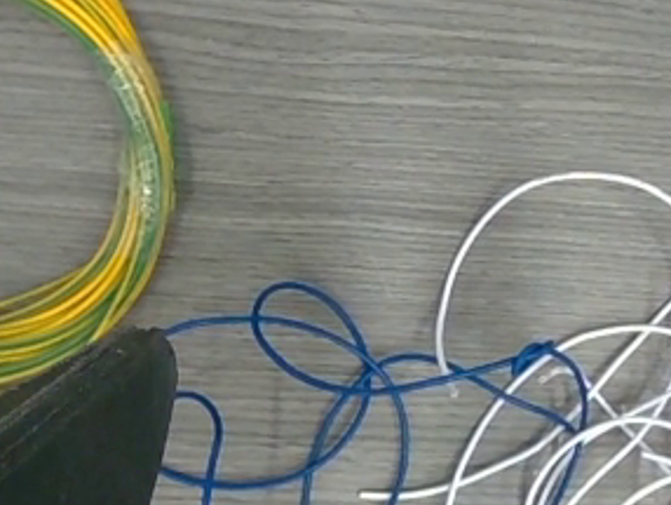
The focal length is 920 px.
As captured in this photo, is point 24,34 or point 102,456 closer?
point 102,456

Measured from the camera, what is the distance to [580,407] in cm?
25.8

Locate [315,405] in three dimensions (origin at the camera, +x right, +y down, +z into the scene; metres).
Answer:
(-0.005, 0.043, 0.265)

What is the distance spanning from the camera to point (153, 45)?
0.263m

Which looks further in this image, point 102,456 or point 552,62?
point 552,62

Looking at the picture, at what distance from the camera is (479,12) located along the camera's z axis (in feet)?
0.875

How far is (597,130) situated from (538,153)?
2.0 centimetres

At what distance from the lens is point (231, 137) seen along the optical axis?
0.264m

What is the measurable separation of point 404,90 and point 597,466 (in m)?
0.125

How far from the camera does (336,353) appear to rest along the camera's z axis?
0.869 ft

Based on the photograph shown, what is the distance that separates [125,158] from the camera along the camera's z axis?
26.0 centimetres

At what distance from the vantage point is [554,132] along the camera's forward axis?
26.8 cm

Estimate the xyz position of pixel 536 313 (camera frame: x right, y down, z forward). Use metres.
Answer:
(0.059, 0.018, 0.267)

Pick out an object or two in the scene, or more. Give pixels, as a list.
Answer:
- cables (585,179)

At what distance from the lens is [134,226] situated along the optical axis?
252 mm

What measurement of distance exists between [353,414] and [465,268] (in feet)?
0.173

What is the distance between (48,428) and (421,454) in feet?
0.563
